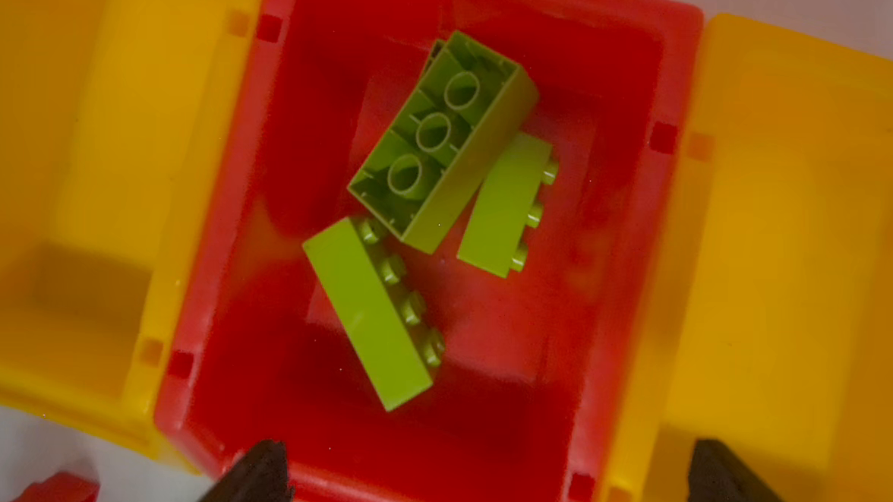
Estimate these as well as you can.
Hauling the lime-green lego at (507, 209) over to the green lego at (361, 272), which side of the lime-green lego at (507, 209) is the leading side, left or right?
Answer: left
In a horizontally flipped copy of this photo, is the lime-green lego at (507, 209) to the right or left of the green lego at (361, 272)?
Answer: left
